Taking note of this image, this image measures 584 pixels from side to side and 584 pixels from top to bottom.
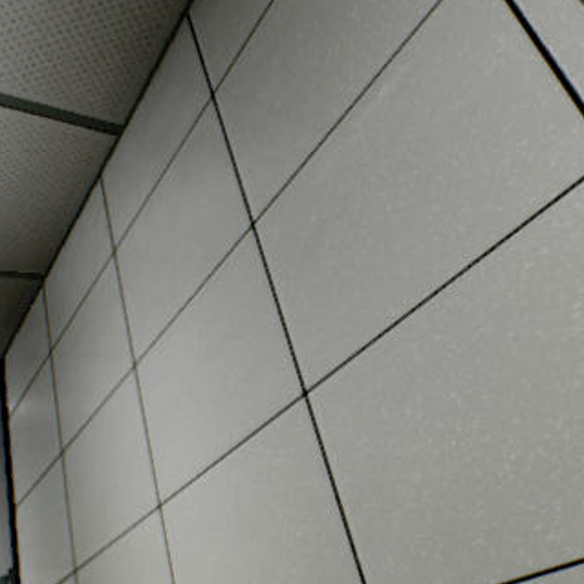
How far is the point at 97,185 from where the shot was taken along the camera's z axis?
2.53 metres

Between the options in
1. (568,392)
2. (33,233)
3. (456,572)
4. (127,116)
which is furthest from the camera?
(33,233)

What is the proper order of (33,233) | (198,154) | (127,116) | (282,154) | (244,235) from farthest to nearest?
(33,233) > (127,116) > (198,154) > (244,235) > (282,154)

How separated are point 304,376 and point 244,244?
0.43 m

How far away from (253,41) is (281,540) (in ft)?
4.27

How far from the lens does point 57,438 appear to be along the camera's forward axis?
2.70 metres

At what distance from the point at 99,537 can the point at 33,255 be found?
1.29 metres

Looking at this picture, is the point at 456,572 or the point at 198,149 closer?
the point at 456,572

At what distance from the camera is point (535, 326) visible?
89cm

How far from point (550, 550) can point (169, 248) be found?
1.46m

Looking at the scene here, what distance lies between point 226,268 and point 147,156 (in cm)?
72

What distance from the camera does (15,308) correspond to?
3.13 meters

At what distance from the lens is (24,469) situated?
10.1 ft

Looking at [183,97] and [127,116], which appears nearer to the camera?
[183,97]

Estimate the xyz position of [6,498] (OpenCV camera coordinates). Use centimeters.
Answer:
(-144, 106, 317)

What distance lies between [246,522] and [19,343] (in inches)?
89.5

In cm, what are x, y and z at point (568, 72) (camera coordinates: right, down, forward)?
(44, -34, 88)

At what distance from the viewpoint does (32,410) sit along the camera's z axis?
120 inches

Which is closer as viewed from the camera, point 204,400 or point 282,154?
point 282,154

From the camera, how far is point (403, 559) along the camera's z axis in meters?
1.07

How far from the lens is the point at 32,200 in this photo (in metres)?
2.51

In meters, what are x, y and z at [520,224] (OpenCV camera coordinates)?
(0.38, -0.11, 0.93)

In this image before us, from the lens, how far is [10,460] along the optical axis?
10.7ft
